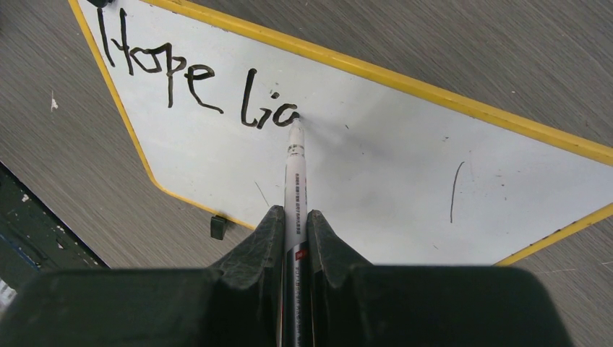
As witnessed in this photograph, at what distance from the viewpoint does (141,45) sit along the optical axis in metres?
0.180

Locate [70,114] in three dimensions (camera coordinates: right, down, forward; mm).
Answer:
(-265, -72, 353)

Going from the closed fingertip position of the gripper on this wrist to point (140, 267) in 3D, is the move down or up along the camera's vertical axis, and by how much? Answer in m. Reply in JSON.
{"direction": "down", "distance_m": 0.086}

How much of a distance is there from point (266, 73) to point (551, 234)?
194mm

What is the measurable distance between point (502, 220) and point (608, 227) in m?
0.200

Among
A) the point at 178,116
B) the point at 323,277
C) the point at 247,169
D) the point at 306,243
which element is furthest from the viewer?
the point at 247,169

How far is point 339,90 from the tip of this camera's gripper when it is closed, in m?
0.067

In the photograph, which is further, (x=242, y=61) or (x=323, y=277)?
(x=242, y=61)

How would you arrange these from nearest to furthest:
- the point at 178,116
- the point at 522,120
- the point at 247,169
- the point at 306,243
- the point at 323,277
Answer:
1. the point at 323,277
2. the point at 306,243
3. the point at 522,120
4. the point at 178,116
5. the point at 247,169

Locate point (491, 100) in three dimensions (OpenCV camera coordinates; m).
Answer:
(0.184, -0.075, 0.302)

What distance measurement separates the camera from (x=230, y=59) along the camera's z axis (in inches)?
6.56

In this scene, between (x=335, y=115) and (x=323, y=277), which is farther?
(x=335, y=115)

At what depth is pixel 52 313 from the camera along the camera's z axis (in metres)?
0.031

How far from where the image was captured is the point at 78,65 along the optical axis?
347 mm

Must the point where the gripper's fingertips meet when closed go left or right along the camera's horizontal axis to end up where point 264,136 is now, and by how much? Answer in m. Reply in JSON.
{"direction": "left", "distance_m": 0.022}

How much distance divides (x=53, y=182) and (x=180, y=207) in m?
0.160

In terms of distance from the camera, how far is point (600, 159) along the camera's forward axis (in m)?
0.142

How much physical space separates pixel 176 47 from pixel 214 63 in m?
0.023

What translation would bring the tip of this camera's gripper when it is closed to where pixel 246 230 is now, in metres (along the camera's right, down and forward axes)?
(-0.058, 0.040, 0.193)

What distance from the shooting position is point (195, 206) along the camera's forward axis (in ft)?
1.134

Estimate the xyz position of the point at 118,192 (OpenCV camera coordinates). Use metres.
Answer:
(-0.210, 0.017, 0.355)

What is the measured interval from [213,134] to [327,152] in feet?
0.276

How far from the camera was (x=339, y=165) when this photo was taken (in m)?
0.205

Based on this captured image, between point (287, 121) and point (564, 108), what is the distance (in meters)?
0.281

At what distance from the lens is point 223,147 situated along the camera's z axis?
0.231 m

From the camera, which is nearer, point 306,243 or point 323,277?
point 323,277

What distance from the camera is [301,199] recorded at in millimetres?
137
